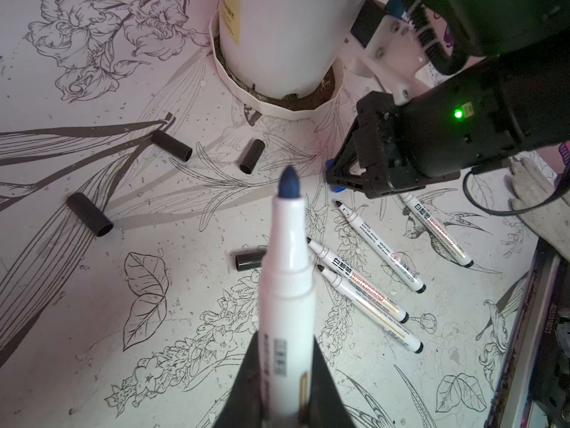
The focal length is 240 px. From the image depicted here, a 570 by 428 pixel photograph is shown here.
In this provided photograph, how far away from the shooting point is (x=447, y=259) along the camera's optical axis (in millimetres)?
296

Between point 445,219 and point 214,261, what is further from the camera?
point 445,219

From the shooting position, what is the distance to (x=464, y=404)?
9.79 inches

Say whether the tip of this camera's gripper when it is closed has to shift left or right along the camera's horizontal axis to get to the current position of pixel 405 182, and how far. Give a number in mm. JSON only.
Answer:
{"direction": "right", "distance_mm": 85}

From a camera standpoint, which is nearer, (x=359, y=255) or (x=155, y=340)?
(x=155, y=340)

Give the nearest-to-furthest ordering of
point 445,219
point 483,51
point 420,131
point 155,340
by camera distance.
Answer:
point 483,51 → point 420,131 → point 155,340 → point 445,219

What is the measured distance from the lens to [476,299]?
291 mm

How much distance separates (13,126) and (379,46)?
0.303 meters

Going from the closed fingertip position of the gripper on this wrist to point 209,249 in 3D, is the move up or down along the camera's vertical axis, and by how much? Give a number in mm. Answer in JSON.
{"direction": "up", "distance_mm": 20}

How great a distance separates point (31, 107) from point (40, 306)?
0.155 meters

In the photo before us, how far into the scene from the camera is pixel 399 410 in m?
0.226

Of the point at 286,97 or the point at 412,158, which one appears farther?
the point at 286,97

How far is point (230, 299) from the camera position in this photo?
0.207 metres

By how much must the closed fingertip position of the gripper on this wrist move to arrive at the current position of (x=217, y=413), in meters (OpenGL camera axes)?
(-0.049, -0.091, -0.088)

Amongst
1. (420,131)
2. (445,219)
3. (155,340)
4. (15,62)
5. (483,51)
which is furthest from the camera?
(445,219)

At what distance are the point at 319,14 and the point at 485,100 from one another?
5.25 inches

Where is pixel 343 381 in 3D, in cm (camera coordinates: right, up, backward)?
(5.2, -13.9, -21.7)

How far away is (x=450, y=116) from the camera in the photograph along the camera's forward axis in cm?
14.5

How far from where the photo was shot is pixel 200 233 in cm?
21.4

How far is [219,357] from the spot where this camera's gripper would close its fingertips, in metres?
0.124

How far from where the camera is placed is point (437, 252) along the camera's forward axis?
294 mm

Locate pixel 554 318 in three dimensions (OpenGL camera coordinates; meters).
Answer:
(0.346, -0.125, -0.316)

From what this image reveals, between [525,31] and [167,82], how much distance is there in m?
0.272

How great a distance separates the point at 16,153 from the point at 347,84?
35.3cm

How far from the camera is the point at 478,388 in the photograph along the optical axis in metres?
0.258

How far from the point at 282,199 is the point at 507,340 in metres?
0.380

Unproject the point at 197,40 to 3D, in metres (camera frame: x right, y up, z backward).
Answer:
(-0.101, 0.187, -0.272)
